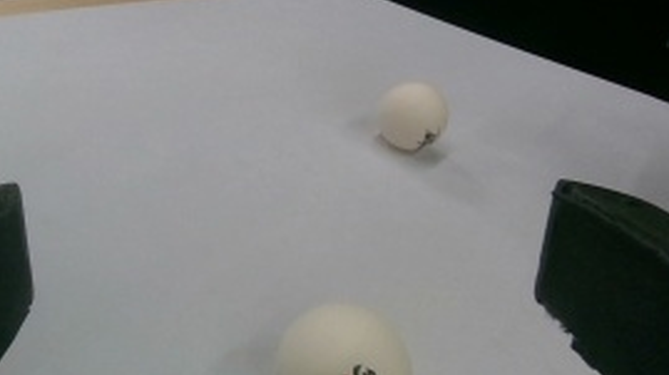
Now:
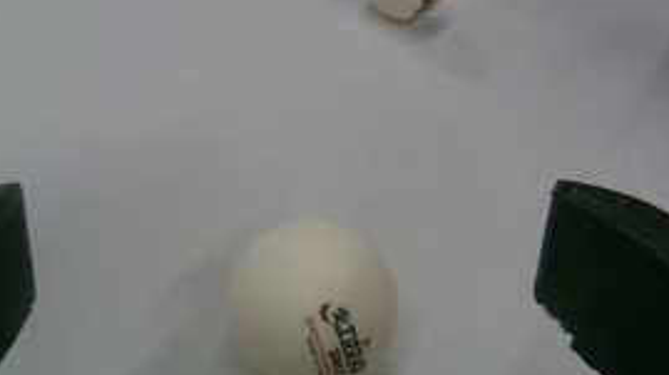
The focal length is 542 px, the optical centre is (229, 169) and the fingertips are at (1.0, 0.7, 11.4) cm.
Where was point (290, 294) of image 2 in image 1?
[329, 358]
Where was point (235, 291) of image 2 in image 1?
[279, 360]
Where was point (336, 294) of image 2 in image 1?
[366, 359]
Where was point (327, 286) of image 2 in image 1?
[358, 352]
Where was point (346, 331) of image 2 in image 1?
out of view
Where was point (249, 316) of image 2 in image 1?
out of view
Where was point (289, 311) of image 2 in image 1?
[328, 371]
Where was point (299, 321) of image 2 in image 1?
out of view
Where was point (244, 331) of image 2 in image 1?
out of view
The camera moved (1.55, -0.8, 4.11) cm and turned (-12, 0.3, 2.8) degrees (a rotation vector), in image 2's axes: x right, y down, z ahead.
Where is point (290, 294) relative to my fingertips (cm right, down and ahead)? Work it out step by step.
Match in image 1: (329, 358)
Lens distortion: small
Without the rotation = (329, 358) rotated by (12, -0.3, -2.8) degrees = (327, 233)
Parallax in y = 233 - 294 = -61 px
Pixels from centre = 233 - 169 = 64 px
Depth = (focal length * move down - pixels from centre * move ahead) / parallax = (542 * (-0.8) - 64 * 4.11) / (-61) = (-433.6 - 263.04) / (-61) = -696.64 / (-61) = 11.4 cm
Right of the camera = (x - centre x) * depth / focal length = (290 - 229) * 11.4 / 542 = 1.3 cm
Down from the camera = (y - centre y) * depth / focal length = (294 - 169) * 11.4 / 542 = 2.6 cm
From the fingertips = (right, down, depth) - fingertips = (1.3, 2.6, 11.4) - (1.0, 0.7, 11.4) = (0.3, 1.9, 0.0) cm
Between the fingers? no
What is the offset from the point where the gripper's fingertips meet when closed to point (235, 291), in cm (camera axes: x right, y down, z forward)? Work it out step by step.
Match in image 1: (279, 360)
Lens distortion: small
Without the rotation = (279, 360) rotated by (12, -0.3, -2.8) degrees = (280, 237)
Parallax in y = 237 - 291 = -54 px
Pixels from centre = 237 - 169 = 68 px
Depth = (focal length * move down - pixels from centre * move ahead) / parallax = (542 * (-0.8) - 68 * 4.11) / (-54) = (-433.6 - 279.48) / (-54) = -713.08 / (-54) = 13.2 cm
Right of the camera = (x - centre x) * depth / focal length = (235 - 229) * 13.2 / 542 = 0.1 cm
Down from the camera = (y - centre y) * depth / focal length = (291 - 169) * 13.2 / 542 = 3.0 cm
From the fingertips = (right, down, depth) - fingertips = (0.1, 3.0, 13.2) - (1.0, 0.7, 11.4) = (-0.9, 2.3, 1.8) cm
Between the fingers? no
